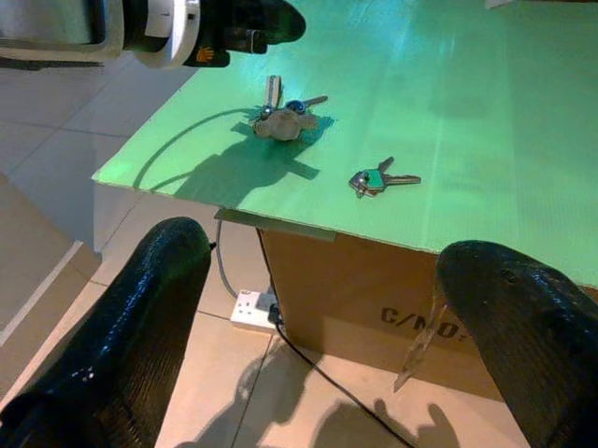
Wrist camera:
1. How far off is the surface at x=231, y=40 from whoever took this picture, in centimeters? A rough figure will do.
24 centimetres.
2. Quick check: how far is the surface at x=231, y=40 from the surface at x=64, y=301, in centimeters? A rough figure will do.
93 centimetres.
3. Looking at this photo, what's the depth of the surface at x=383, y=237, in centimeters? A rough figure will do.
28 centimetres.
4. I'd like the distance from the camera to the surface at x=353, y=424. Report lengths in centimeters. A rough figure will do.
73 centimetres.
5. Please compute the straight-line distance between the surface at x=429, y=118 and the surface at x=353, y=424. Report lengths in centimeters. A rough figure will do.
60 centimetres.
